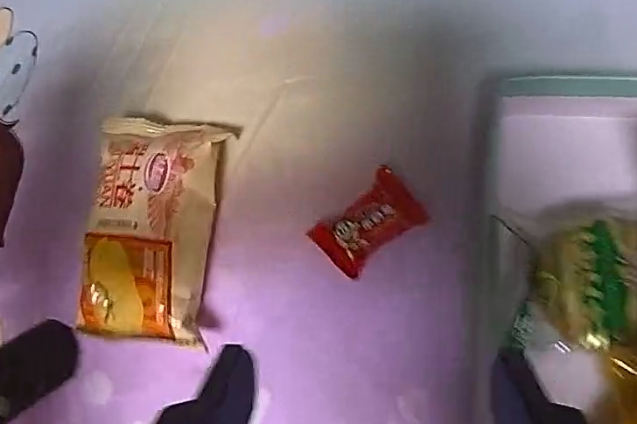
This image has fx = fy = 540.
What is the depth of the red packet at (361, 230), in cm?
22.0
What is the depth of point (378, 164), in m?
0.22
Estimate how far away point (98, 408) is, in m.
0.22
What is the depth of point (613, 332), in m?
0.17
